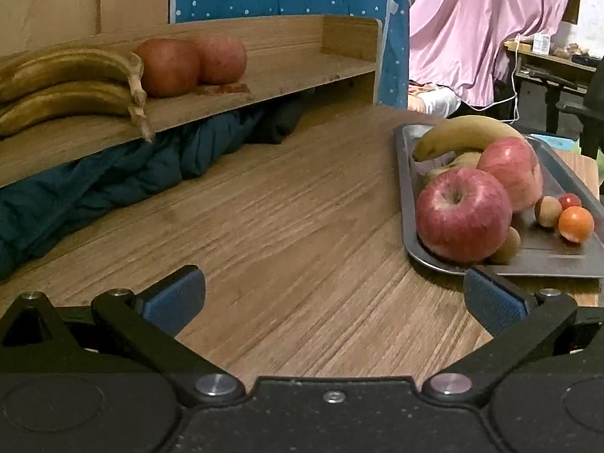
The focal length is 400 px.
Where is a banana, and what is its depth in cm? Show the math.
Pixel: (463, 130)
Edges: (463, 116), (468, 151)
Size in the image = sqrt((468 - 463)**2 + (151 - 116)**2) = 35 px
Actual size ~ 3.5 cm
Distance = focal length * actual size / size in the image = 400 * 3.5 / 35 = 40.0 cm
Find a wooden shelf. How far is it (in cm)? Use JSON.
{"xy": [276, 81], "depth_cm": 45.7}
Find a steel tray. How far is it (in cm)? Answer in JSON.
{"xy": [603, 231], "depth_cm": 29.4}
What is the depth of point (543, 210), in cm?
30.9
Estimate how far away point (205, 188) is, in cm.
34.9
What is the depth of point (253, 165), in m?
0.401
